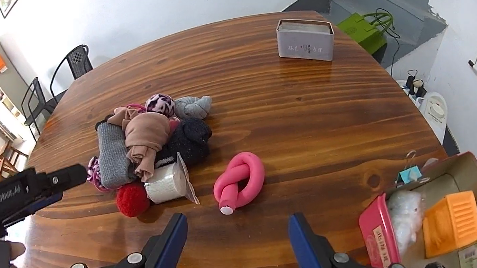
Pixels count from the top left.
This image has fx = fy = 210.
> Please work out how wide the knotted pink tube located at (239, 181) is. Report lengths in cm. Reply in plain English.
4.1 centimetres wide.
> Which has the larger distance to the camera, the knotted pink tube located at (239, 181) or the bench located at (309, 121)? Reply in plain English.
I'd go with the bench.
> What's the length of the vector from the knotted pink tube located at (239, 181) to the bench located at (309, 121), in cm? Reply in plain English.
Roughly 12.8 centimetres in a straight line.
